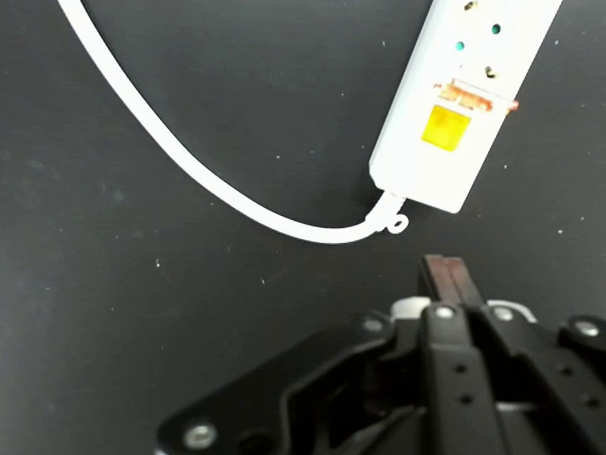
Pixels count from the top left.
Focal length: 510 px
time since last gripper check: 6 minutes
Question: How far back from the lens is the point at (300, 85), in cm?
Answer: 28.4

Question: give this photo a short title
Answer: power strip on a dark surface

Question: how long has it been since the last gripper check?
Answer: it's been 6 minutes since the last gripper check.

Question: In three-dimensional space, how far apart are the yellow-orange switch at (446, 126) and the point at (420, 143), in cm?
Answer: 1.5

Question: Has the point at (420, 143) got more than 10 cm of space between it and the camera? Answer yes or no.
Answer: Yes.

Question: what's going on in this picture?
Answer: a robot gripper is near a white power strip with a white cord, lying on a dark speckled surface.

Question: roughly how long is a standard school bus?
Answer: around 10 to 14 metres

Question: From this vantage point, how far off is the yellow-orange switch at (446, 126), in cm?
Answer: 25.3

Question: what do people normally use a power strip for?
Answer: it's used to plug several electrical devices into one wall outlet.

